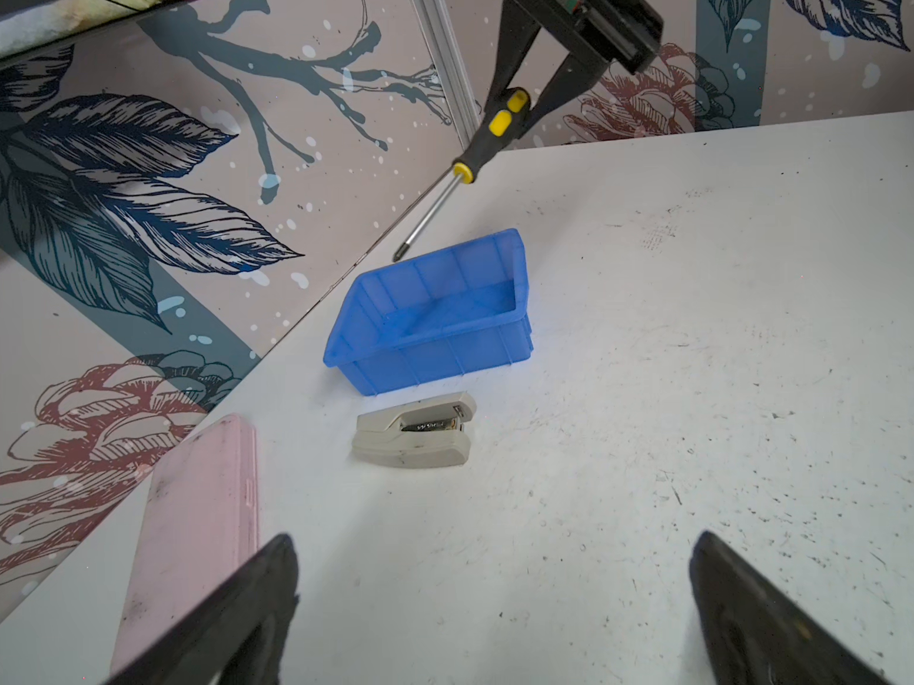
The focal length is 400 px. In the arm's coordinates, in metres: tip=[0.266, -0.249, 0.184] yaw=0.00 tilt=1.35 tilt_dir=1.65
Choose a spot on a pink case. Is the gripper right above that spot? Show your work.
Pink case: at (200, 516)
Going straight down, the gripper lands: below the picture
Error right in the picture ≈ -0.297 m
Error up in the picture ≈ 0.117 m
Picture right, in the arm's axes = (cos(yaw), sin(yaw)) = (cos(0.00), sin(0.00)) = (1.000, 0.000)
Picture up, in the arm's axes = (-sin(yaw), cos(yaw)) = (0.000, 1.000)
Move = error right * picture right + error up * picture up = -0.297 * (1.000, 0.000) + 0.117 * (0.000, 1.000) = (-0.297, 0.117) m
Target = tip + move = (0.266, -0.249) + (-0.297, 0.117) = (-0.031, -0.132) m
Distance to move = sqrt((-0.297)^2 + 0.117^2) = 0.319 m
Lined up (within 0.02 m)? 0.319 >= 0.02, so no
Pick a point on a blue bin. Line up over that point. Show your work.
Blue bin: at (428, 335)
Going straight down, the gripper lands: below the picture
Error right in the picture ≈ -0.089 m
Error up in the picture ≈ 0.217 m
Picture right, in the arm's axes = (cos(yaw), sin(yaw)) = (cos(0.00), sin(0.00)) = (1.000, 0.000)
Picture up, in the arm's axes = (-sin(yaw), cos(yaw)) = (0.000, 1.000)
Move = error right * picture right + error up * picture up = -0.089 * (1.000, 0.000) + 0.217 * (0.000, 1.000) = (-0.089, 0.217) m
Target = tip + move = (0.266, -0.249) + (-0.089, 0.217) = (0.177, -0.032) m
Distance to move = sqrt((-0.089)^2 + 0.217^2) = 0.235 m
Lined up before the move (within 0.02 m)? 0.235 >= 0.02, so no
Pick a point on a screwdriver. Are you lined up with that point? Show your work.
Screwdriver: at (506, 115)
Going straight down, the gripper lands: below the picture
Error right in the picture ≈ 0.022 m
Error up in the picture ≈ 0.250 m
Picture right, in the arm's axes = (cos(yaw), sin(yaw)) = (cos(0.00), sin(0.00)) = (1.000, 0.000)
Picture up, in the arm's axes = (-sin(yaw), cos(yaw)) = (0.000, 1.000)
Move = error right * picture right + error up * picture up = 0.022 * (1.000, 0.000) + 0.250 * (0.000, 1.000) = (0.022, 0.250) m
Target = tip + move = (0.266, -0.249) + (0.022, 0.250) = (0.288, 0.001) m
Distance to move = sqrt(0.022^2 + 0.250^2) = 0.251 m
Lined up (within 0.02 m)? 0.251 >= 0.02, so no
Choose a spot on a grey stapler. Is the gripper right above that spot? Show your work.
Grey stapler: at (412, 436)
Going straight down, the gripper lands: below the picture
Error right in the picture ≈ -0.111 m
Error up in the picture ≈ 0.149 m
Picture right, in the arm's axes = (cos(yaw), sin(yaw)) = (cos(0.00), sin(0.00)) = (1.000, 0.000)
Picture up, in the arm's axes = (-sin(yaw), cos(yaw)) = (0.000, 1.000)
Move = error right * picture right + error up * picture up = -0.111 * (1.000, 0.000) + 0.149 * (0.000, 1.000) = (-0.111, 0.149) m
Target = tip + move = (0.266, -0.249) + (-0.111, 0.149) = (0.155, -0.100) m
Distance to move = sqrt((-0.111)^2 + 0.149^2) = 0.186 m
Lined up (within 0.02 m)? 0.186 >= 0.02, so no
